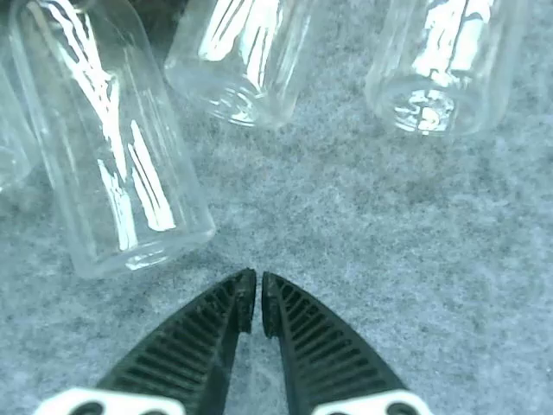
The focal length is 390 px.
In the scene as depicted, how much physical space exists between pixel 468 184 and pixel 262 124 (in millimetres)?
77

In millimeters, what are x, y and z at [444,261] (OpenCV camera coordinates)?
(55, 18, 134)

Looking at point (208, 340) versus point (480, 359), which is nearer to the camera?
point (208, 340)

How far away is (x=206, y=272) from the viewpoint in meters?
0.137

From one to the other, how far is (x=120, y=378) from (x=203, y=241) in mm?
61

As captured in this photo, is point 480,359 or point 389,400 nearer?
point 389,400

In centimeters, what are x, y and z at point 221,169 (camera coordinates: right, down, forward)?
(-2.4, -1.4, 14.3)

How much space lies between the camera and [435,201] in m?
0.138

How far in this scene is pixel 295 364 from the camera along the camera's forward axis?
0.088m

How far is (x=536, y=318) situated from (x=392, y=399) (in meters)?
0.083

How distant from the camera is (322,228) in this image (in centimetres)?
13.8

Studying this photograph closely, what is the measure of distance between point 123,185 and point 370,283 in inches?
3.75

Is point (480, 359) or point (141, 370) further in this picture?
point (480, 359)

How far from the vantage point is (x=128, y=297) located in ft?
0.450

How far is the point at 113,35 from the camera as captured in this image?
150 mm

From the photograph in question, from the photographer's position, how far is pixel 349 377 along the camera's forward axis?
8.5 cm

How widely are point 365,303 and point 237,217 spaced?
0.054 meters

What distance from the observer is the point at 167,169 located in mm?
143

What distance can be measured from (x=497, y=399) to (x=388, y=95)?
0.110 meters

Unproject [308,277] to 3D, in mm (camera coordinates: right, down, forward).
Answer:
(8, 24, 136)

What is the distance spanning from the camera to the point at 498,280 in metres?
0.133
